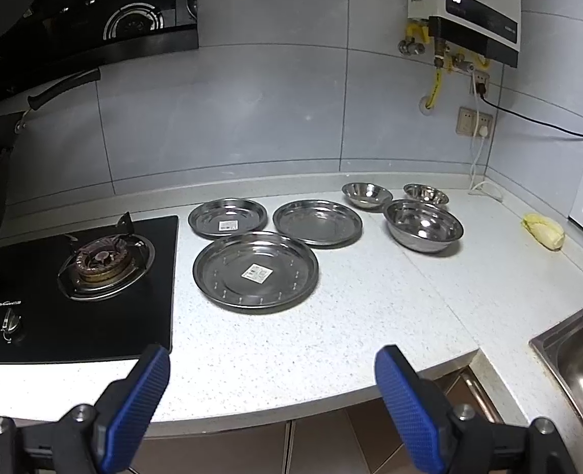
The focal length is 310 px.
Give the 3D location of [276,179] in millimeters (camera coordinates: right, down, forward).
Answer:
(-33, -132, 707)

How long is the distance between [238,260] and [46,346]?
334mm

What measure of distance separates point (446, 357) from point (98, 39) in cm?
74.5

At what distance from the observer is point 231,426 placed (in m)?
0.288

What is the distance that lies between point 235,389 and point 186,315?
0.138 meters

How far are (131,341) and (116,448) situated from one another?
339 mm

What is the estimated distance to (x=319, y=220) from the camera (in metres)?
0.629

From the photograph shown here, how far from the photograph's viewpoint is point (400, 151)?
757 millimetres

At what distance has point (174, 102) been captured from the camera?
1.857 feet

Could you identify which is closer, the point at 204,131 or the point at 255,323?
the point at 255,323

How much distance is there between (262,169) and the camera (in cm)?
69.6

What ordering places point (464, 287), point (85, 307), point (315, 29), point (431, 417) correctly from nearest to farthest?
point (431, 417) → point (85, 307) → point (464, 287) → point (315, 29)

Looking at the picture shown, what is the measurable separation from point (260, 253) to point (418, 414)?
0.460m

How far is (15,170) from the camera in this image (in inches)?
19.98

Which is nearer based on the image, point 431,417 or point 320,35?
point 431,417

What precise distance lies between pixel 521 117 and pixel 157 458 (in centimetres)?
112.1

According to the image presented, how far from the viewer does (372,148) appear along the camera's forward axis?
2.412ft

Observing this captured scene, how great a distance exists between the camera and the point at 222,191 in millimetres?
685

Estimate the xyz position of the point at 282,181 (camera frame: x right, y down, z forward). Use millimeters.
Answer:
(-19, -128, 713)

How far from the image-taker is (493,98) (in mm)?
725

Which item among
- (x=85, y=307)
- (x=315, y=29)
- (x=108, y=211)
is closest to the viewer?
(x=85, y=307)

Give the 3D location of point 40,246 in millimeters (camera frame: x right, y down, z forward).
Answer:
(-552, 7, 525)

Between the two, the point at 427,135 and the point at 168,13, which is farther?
the point at 427,135
